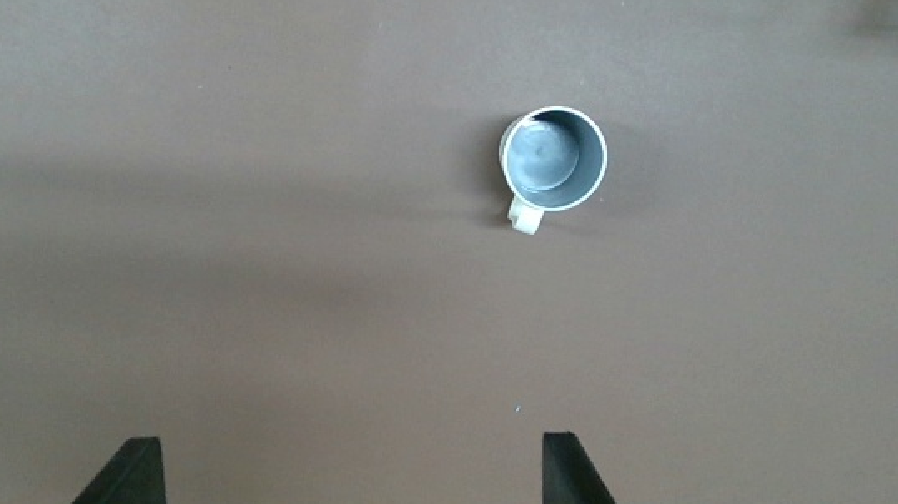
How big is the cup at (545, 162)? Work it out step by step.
True size ~ 9.8 cm
Opposite edges: (509, 186), (599, 128)
Size in pixels = sqrt((599 - 509)**2 + (186 - 128)**2) = 107 px
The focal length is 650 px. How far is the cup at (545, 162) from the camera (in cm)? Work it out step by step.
Depth = focal length * true size / size in pixels = 650 * 9.8 / 107 = 59.5 cm
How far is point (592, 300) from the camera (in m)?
0.627
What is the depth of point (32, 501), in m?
0.721
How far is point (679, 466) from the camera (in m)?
0.642
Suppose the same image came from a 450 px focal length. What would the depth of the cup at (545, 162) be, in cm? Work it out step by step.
Depth = focal length * true size / size in pixels = 450 * 9.8 / 107 = 41.2 cm
